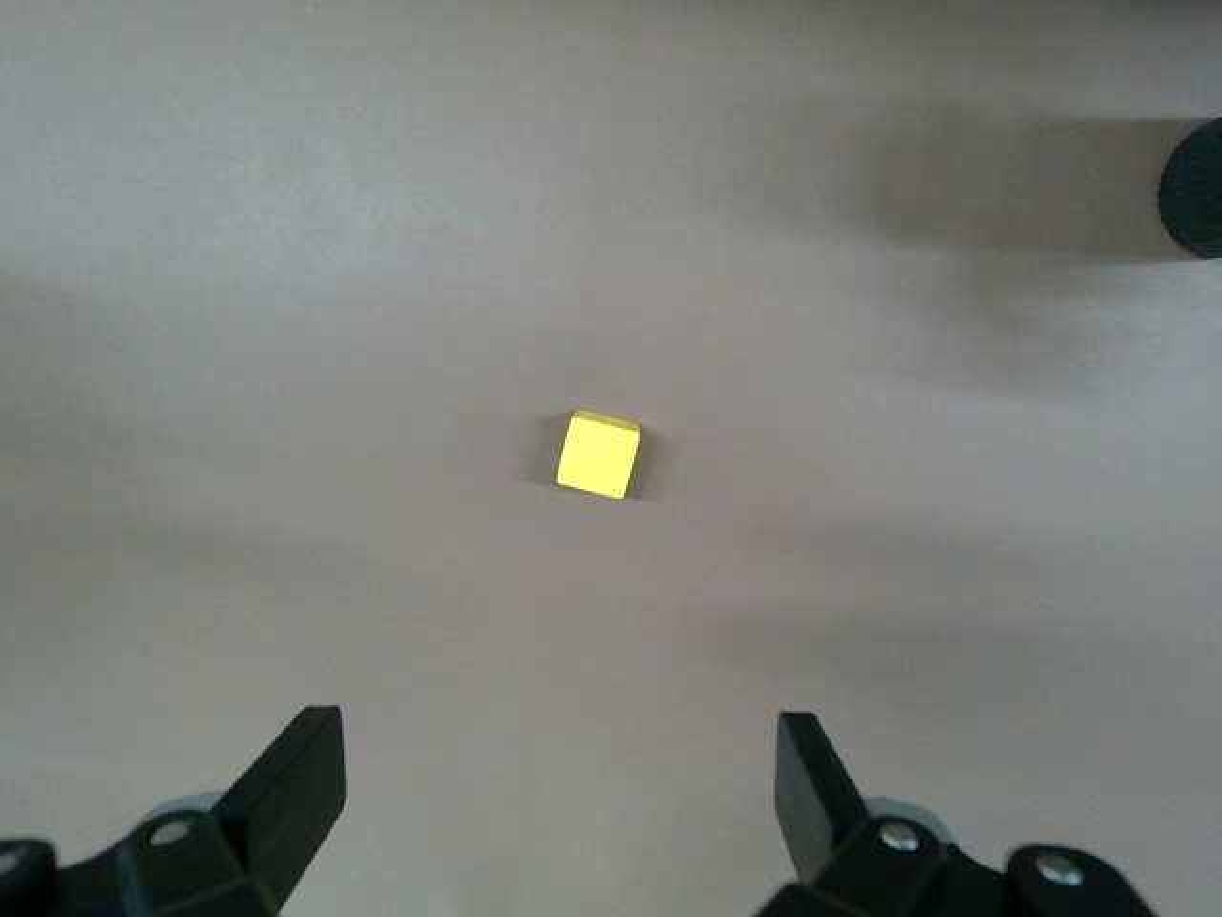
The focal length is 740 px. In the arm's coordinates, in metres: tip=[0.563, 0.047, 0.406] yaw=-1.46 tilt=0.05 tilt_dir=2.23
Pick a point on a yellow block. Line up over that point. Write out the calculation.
Yellow block: at (600, 444)
Going straight down, the gripper lands at: (617, 473)
Offset right in the image ~ -0.012 m
Offset up in the image ~ 0.021 m
Image right, in the arm's axes = (cos(yaw), sin(yaw)) = (cos(-1.46), sin(-1.46)) = (0.111, -0.994)
Image up, in the arm's axes = (-sin(yaw), cos(yaw)) = (0.994, 0.111)
Move = offset right * image right + offset up * image up = -0.012 * (0.111, -0.994) + 0.021 * (0.994, 0.111) = (0.020, 0.014) m
Target = tip + move = (0.563, 0.047) + (0.020, 0.014) = (0.583, 0.061) m
Distance to move = sqrt(0.020**2 + 0.014**2) = 0.024 m
Lined up to begin with (within 0.02 m)? 0.024 >= 0.02, so no
